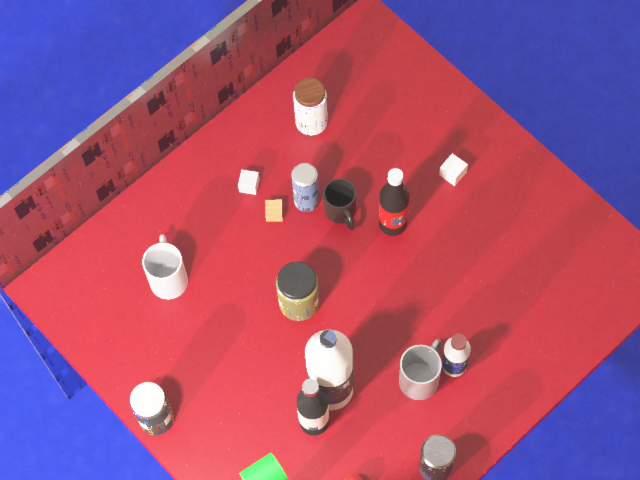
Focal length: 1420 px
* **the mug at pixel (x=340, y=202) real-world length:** 0.3 ft
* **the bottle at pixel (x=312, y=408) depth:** 8.7 ft
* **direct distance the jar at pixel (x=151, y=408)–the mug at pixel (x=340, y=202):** 2.0 ft
